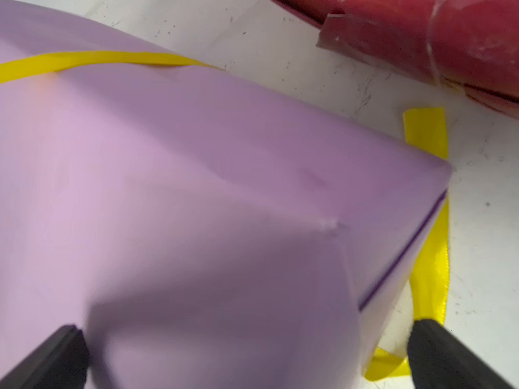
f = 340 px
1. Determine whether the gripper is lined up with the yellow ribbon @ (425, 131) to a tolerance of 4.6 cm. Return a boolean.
false
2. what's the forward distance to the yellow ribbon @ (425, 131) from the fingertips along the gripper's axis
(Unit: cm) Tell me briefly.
The yellow ribbon @ (425, 131) is 10.2 cm ahead.
